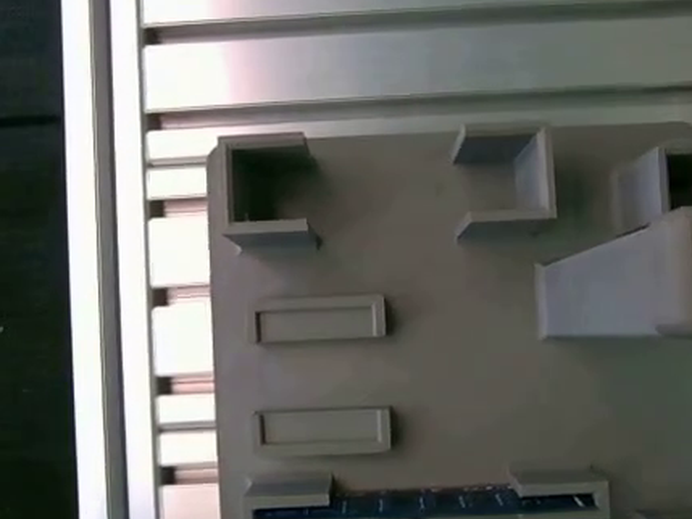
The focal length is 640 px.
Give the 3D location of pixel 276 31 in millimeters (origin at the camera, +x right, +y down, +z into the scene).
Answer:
(-32, -104, 302)

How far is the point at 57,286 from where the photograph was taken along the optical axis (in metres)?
1.12

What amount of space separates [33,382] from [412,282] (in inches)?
40.68

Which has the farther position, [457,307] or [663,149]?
[457,307]

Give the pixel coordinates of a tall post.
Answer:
(673, 271)

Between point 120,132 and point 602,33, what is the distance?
0.22m

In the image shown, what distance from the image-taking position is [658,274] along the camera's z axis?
147mm

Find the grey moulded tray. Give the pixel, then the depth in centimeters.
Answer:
(473,366), 27.2 centimeters

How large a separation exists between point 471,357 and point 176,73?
18.4 centimetres

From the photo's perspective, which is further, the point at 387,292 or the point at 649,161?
the point at 387,292

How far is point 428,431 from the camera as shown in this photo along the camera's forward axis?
26.9 centimetres

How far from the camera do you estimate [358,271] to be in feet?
0.91

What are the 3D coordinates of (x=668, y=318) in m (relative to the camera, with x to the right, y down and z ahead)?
(0.073, 0.013, 0.141)

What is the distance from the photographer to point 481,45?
0.962 feet

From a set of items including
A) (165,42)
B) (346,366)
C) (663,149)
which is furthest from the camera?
(165,42)

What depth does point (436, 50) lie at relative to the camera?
11.57 inches

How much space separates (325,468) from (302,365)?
0.04m

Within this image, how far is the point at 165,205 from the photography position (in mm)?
294

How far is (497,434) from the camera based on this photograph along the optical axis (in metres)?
0.27
